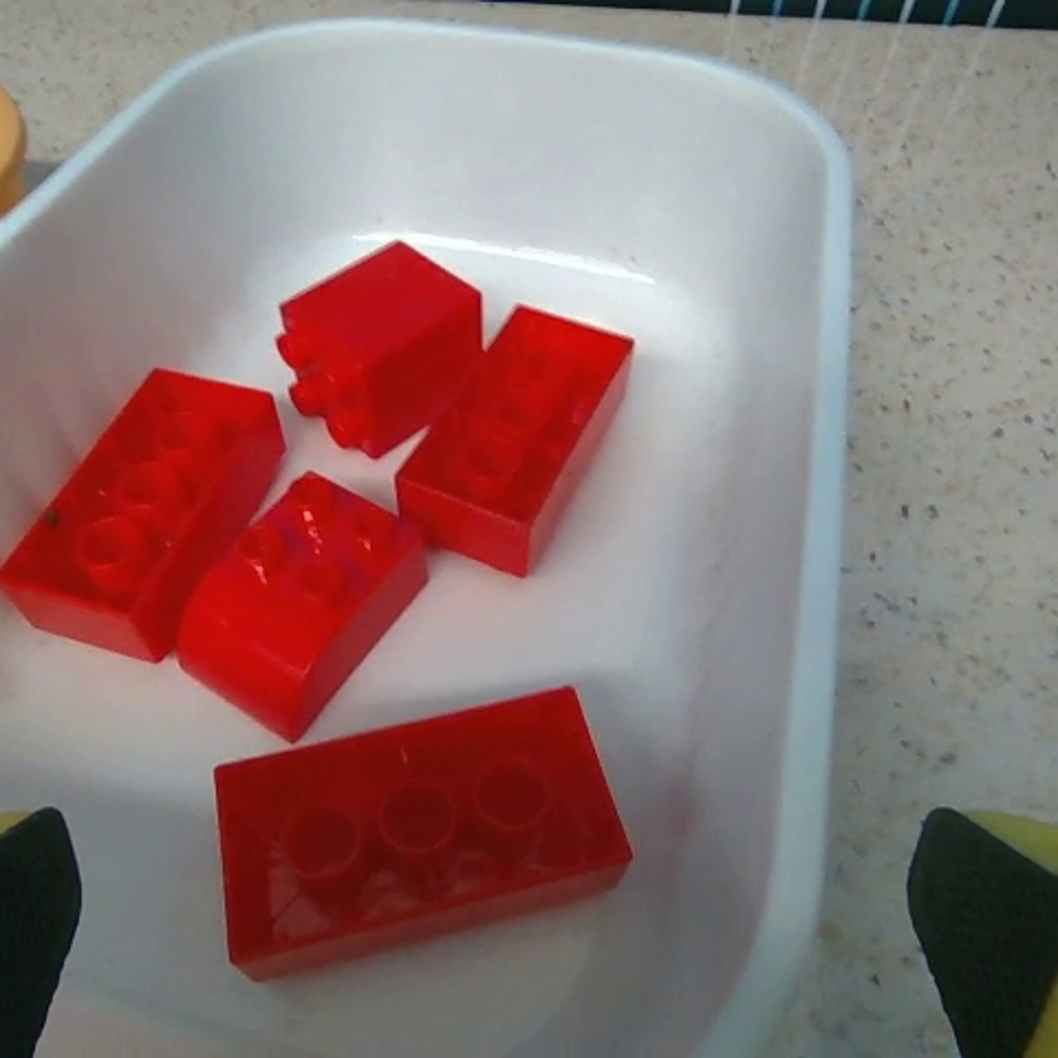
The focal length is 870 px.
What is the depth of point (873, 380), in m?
0.24
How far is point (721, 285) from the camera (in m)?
0.23
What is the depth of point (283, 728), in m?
0.17
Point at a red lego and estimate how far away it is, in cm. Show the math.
Location: (413, 827)
Opposite edges: (224, 877), (608, 788)
Size in the image = √((608 - 224)² + (877 - 788)²) = 394 px
Actual size ≈ 6.3 cm
Distance = focal length · actual size / size in the image = 870 · 6.3 / 394 = 13.9 cm
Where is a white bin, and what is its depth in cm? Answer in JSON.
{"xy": [499, 155], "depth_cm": 22.8}
